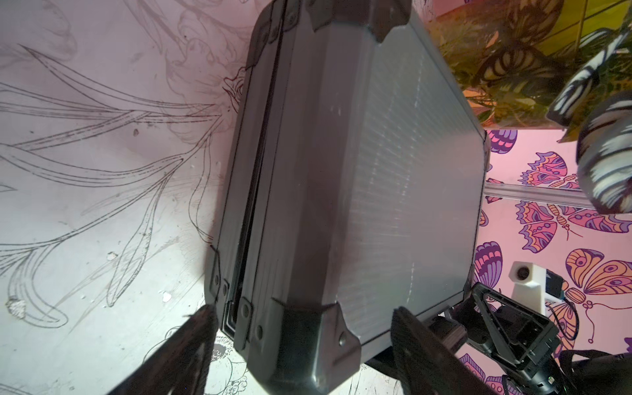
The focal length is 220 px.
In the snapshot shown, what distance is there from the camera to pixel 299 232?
99mm

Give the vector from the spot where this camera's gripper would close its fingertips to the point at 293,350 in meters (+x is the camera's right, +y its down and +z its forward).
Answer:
(-0.006, 0.014, 0.003)

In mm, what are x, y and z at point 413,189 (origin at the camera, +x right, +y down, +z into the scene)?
(74, -3, 153)

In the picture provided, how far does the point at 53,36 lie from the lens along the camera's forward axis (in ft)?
0.357

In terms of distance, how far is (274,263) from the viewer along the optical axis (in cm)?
10.6

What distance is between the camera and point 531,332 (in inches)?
10.47

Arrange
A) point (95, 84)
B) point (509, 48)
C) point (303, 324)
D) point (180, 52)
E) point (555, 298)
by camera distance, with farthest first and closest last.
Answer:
point (555, 298), point (509, 48), point (180, 52), point (95, 84), point (303, 324)

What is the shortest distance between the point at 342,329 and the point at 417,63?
0.153 metres

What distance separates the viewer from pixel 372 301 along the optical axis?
5.34 inches

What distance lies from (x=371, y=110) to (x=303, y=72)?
38 mm

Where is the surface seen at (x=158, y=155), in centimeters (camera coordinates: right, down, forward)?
(-9.5, -2.3, 14.3)

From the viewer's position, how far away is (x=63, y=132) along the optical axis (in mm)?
115

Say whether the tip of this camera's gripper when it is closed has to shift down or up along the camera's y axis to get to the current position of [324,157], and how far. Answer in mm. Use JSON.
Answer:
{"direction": "up", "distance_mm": 66}

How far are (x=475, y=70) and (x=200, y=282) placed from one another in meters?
0.344

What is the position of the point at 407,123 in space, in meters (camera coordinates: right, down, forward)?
(0.063, -0.041, 0.138)

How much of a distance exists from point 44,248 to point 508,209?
1065mm

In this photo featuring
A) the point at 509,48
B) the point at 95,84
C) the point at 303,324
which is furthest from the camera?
the point at 509,48

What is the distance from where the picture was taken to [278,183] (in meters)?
0.110

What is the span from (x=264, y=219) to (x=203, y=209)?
7.4 centimetres

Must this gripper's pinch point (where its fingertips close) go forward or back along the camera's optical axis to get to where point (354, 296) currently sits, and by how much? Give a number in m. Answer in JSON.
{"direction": "forward", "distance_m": 0.026}

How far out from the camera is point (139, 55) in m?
0.131

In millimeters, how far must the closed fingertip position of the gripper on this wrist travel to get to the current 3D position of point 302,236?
33

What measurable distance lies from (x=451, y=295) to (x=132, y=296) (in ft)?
1.030

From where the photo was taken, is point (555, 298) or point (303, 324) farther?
point (555, 298)

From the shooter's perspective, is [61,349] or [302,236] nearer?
[302,236]

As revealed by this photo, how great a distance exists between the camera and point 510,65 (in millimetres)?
225

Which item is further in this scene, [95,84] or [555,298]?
[555,298]
